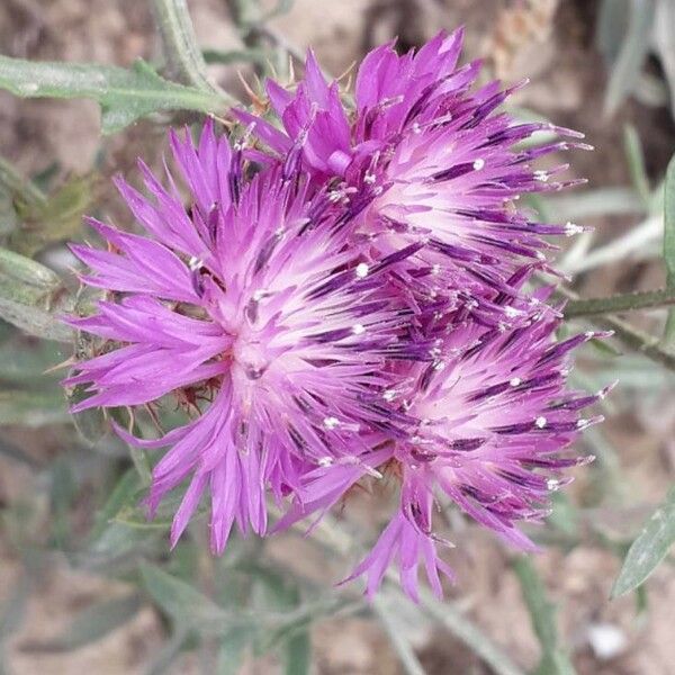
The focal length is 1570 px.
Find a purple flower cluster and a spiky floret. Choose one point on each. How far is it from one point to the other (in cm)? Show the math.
Purple flower cluster: pixel (344, 311), depth ~ 12.3 cm
Spiky floret: pixel (242, 333), depth ~ 12.2 cm
Gap across the image ~ 0.8 cm
Depth gap = 12.3 - 12.2 = 0.1 cm
Straight-line distance = sqrt(gap across the image**2 + depth gap**2) = sqrt(0.8**2 + 0.1**2) = 0.8 cm
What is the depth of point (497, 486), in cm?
13.1
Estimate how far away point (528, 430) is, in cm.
13.2
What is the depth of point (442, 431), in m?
0.13
